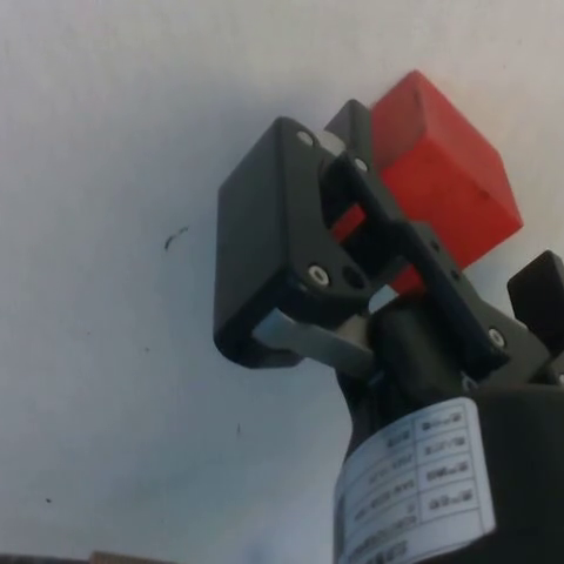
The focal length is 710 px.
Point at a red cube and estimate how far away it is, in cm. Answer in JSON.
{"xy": [447, 178], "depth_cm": 21.9}
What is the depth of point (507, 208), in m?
0.23
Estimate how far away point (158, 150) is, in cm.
27.1
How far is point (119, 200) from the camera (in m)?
0.28
